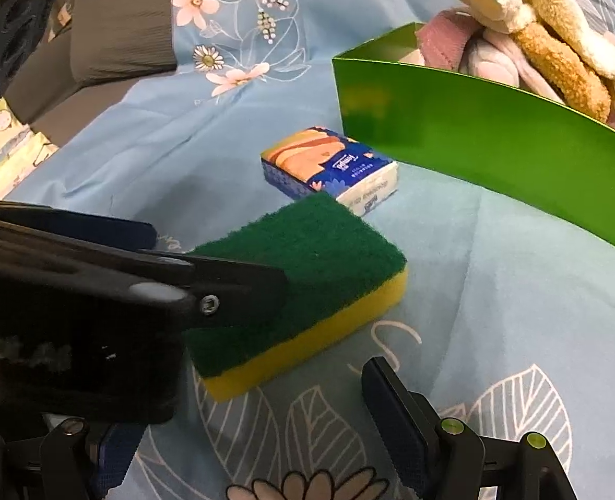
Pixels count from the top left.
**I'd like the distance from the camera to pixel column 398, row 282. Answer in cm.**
13 centimetres.

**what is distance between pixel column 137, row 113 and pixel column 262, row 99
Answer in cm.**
19 centimetres.

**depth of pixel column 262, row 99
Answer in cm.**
31 centimetres.

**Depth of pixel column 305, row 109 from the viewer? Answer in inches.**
11 inches.

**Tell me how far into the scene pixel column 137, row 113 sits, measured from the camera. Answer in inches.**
14 inches.

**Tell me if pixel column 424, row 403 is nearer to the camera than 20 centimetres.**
Yes.

